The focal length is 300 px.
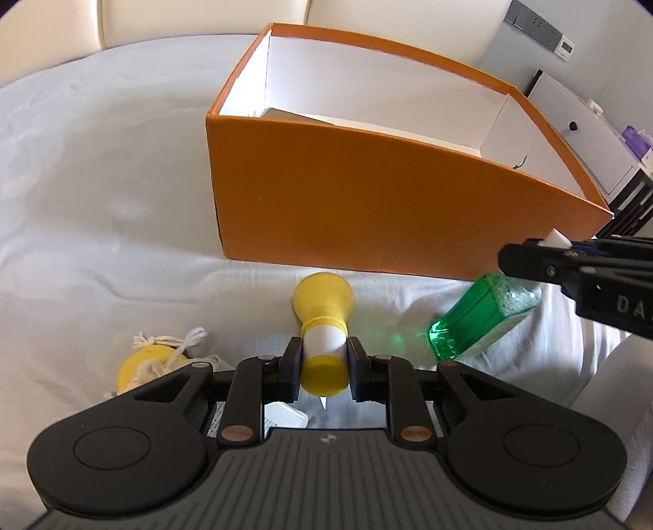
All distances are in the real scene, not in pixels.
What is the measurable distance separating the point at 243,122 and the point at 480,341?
0.593 feet

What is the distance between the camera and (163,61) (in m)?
0.378

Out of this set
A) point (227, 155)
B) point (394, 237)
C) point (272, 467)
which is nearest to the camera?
point (272, 467)

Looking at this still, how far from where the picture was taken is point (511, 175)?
0.141 metres

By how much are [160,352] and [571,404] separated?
33.0 cm

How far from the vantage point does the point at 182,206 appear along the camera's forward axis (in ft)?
0.746

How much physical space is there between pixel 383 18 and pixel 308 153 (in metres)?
0.624

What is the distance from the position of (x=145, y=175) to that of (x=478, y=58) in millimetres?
798

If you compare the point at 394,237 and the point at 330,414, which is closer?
the point at 330,414

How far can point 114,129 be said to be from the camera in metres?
0.268

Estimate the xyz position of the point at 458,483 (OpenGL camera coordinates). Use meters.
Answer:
(0.025, -0.040, -0.043)

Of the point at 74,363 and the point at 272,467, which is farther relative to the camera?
the point at 74,363

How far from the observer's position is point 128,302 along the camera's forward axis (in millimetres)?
176

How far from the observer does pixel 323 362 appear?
4.73 inches

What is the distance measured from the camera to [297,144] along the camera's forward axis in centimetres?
13.1

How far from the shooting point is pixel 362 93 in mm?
300

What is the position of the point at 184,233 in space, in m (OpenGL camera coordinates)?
(-0.109, 0.028, -0.214)

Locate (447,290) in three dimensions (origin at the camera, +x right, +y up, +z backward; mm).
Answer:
(96, -16, -230)

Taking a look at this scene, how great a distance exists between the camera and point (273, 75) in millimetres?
279

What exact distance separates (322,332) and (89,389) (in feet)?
0.515

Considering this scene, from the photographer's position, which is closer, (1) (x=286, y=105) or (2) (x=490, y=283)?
(2) (x=490, y=283)

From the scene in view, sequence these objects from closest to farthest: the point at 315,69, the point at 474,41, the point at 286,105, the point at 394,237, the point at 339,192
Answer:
the point at 339,192 < the point at 394,237 < the point at 315,69 < the point at 286,105 < the point at 474,41

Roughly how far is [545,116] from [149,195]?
1.035m
